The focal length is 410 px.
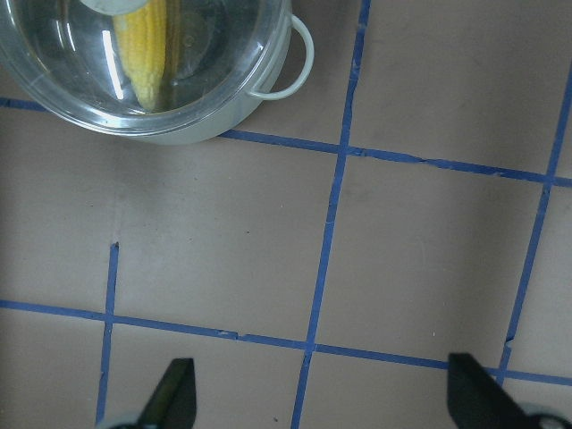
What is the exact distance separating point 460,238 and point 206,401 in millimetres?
367

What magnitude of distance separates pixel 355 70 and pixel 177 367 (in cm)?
39.3

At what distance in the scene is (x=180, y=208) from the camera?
1.565 feet

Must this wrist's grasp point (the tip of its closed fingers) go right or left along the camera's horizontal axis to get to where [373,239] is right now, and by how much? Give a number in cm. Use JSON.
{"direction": "right", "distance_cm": 8.4}

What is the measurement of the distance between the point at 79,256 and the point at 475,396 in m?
0.475

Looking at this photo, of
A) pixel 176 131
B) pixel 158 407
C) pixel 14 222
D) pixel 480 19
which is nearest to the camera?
pixel 158 407

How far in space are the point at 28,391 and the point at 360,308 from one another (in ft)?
1.403

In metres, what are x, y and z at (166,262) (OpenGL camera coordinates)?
(-0.147, -0.060, -0.486)

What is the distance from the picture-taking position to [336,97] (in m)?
0.457

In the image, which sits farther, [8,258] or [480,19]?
[8,258]

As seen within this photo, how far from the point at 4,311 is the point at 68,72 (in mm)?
322

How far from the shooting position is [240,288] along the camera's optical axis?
0.490m

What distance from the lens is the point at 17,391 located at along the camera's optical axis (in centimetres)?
51.4

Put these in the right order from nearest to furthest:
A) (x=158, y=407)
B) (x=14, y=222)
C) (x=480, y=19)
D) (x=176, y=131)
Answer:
1. (x=158, y=407)
2. (x=176, y=131)
3. (x=480, y=19)
4. (x=14, y=222)

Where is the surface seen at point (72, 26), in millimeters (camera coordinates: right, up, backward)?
(-194, 165, -365)

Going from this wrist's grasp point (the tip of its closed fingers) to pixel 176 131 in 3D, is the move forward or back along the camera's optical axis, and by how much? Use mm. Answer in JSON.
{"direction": "forward", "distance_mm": 182}

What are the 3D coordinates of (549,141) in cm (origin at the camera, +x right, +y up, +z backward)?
(28.8, 7.8, -46.0)

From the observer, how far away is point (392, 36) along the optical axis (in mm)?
446

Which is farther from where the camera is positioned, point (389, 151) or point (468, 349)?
point (468, 349)

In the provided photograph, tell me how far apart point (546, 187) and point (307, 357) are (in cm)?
34.0

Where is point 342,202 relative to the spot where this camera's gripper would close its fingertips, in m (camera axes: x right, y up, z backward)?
(0.048, 0.071, -0.314)

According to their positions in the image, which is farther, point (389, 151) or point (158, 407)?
point (389, 151)

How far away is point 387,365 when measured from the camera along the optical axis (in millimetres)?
502

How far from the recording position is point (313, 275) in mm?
487

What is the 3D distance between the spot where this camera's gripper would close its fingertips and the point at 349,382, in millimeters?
382

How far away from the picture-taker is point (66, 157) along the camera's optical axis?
47.0cm

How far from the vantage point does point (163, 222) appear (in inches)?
18.88
